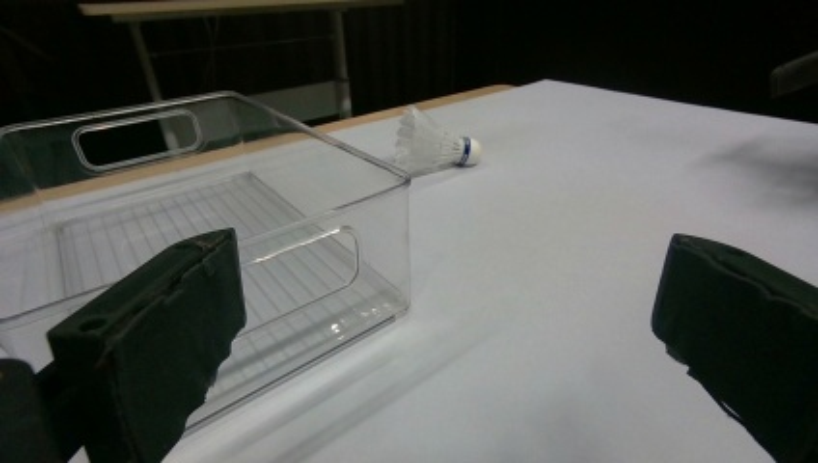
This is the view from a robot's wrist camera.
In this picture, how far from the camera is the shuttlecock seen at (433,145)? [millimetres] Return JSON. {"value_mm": 376}
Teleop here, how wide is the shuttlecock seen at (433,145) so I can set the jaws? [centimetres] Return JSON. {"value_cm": 4.7}
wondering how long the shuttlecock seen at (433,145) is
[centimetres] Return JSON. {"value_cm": 7.0}
